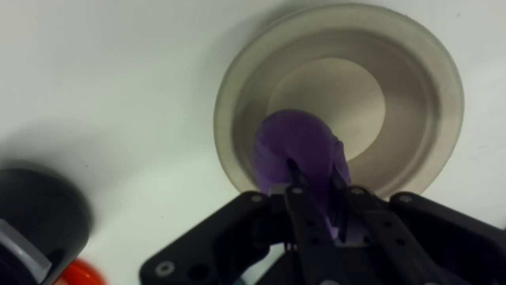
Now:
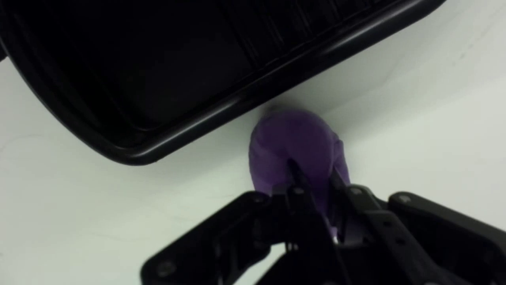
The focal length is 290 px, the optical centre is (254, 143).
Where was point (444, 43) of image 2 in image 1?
out of view
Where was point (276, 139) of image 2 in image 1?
moved
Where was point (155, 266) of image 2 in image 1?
on the gripper
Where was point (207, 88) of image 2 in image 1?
out of view
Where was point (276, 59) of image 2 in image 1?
out of view
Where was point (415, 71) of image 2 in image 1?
out of view
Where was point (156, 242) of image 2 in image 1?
out of view
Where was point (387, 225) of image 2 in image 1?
on the gripper
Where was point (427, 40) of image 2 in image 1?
out of view
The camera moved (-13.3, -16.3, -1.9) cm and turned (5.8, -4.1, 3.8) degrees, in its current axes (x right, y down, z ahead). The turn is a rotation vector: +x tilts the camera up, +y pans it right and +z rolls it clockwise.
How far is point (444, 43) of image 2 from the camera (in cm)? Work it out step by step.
Match in image 1: out of view, so can't triangulate
Estimated depth ≈ 16.9 cm
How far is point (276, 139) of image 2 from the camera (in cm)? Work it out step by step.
Match in image 1: it moved, so can't triangulate
Estimated depth ≈ 17.0 cm
